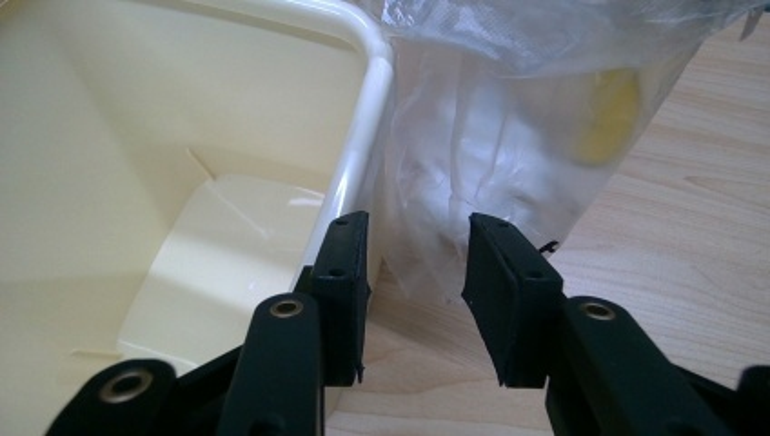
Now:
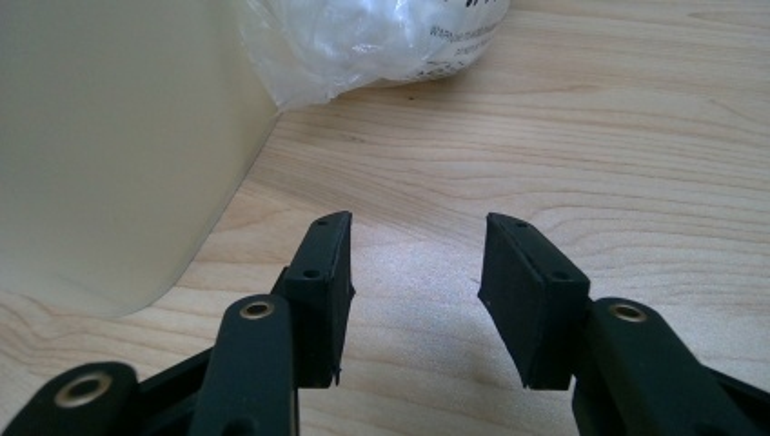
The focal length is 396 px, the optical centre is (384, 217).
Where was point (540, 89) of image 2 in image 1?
[575, 247]
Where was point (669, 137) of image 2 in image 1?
[663, 298]
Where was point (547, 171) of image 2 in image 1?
hidden
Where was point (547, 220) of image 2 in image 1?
hidden
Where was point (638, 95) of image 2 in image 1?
[644, 257]
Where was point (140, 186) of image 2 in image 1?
hidden
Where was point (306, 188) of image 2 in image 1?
[412, 329]
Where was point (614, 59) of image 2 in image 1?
[629, 219]
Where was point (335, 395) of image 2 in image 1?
out of view
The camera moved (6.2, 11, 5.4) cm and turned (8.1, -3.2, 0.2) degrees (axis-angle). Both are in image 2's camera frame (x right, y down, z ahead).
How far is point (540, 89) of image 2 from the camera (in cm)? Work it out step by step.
Match in image 1: (575, 247)
Lens distortion: small
Corrected for the turn = (575, 247) rotated by (-8.1, 3.2, -0.2) degrees = (608, 305)
Disparity in y = 305 - 89 = 216 px
Pixels from centre = 305 - 217 = 88 px
Depth = (focal length · move down - pixels from centre · move ahead) / disparity = (396 · 11 - 88 · 5.4) / 216 = (4356 - 475.2) / 216 = 3880.8 / 216 = 18.0 cm
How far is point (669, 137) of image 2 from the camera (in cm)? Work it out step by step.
Match in image 1: (663, 298)
Lens distortion: small
Corrected for the turn = (663, 298) rotated by (-8.1, 3.2, -0.2) degrees = (711, 362)
Disparity in y = 362 - 137 = 225 px
Pixels from centre = 362 - 217 = 145 px
Depth = (focal length · move down - pixels from centre · move ahead) / disparity = (396 · 11 - 145 · 5.4) / 225 = (4356 - 783) / 225 = 3573 / 225 = 15.9 cm
